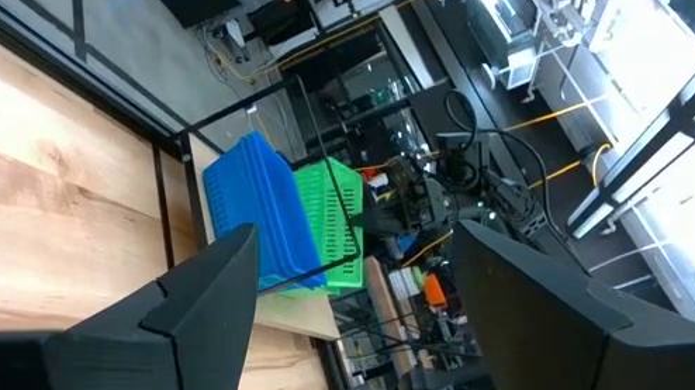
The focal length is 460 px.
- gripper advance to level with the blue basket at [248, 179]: 0.317 m.
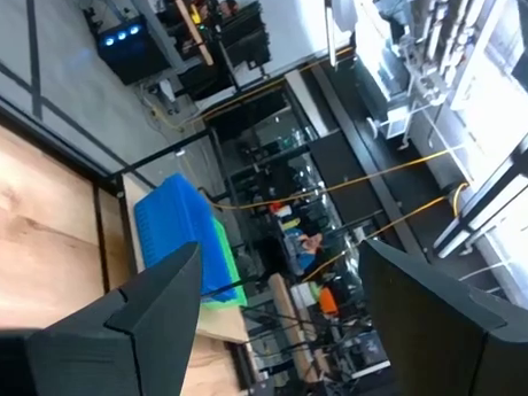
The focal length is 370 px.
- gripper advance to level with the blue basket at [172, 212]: 0.310 m.
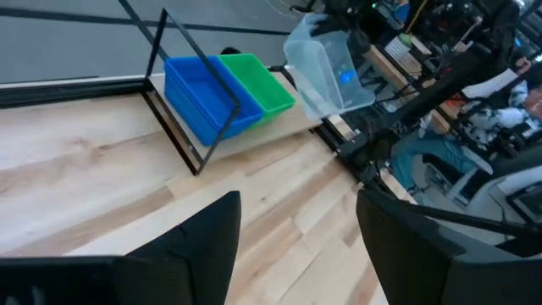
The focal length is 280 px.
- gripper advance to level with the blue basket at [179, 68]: 0.392 m.
